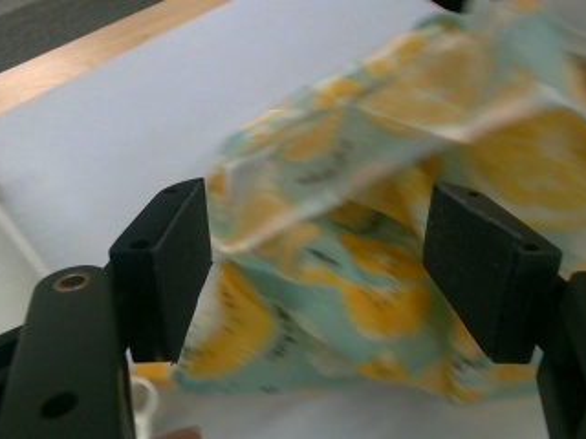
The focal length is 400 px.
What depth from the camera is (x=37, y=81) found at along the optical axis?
31.2 centimetres

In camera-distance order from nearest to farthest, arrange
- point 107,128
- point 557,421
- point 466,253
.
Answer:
1. point 557,421
2. point 466,253
3. point 107,128

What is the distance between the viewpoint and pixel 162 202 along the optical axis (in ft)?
0.31

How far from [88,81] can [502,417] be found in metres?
0.34

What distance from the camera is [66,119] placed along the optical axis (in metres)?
0.27

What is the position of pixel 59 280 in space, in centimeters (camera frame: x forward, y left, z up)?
(7.2, 4.2, -1.1)

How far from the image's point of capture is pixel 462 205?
9.5 centimetres

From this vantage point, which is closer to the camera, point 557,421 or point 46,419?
point 46,419

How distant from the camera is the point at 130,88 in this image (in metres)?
0.29

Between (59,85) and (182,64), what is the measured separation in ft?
0.29

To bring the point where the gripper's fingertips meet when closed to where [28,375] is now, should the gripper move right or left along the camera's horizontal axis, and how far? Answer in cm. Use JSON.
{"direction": "left", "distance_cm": 3.9}

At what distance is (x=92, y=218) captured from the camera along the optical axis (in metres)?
0.24

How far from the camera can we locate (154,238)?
0.08m

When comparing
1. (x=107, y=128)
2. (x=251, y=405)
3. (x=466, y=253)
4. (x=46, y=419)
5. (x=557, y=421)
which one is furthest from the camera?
(x=107, y=128)

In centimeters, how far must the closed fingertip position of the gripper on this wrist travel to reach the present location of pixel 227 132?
18.9

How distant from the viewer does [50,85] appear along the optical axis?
312 millimetres

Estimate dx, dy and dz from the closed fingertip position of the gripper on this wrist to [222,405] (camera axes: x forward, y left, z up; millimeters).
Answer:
(89, 39, -97)

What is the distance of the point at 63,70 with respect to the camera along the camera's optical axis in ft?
1.05

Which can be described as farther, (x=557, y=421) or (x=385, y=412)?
(x=385, y=412)

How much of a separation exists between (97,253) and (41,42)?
1.32 meters

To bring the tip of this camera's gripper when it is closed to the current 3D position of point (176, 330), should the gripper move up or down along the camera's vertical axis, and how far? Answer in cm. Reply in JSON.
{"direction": "down", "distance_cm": 2.8}

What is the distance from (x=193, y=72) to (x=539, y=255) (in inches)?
11.38

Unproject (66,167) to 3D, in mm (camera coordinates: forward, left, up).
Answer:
(253, 145, 33)

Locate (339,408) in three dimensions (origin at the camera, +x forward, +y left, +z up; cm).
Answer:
(20.3, -2.4, -9.7)

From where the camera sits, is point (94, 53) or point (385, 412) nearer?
point (385, 412)

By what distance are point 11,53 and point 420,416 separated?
1.46 metres

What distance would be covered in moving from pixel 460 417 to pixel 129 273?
19.9cm
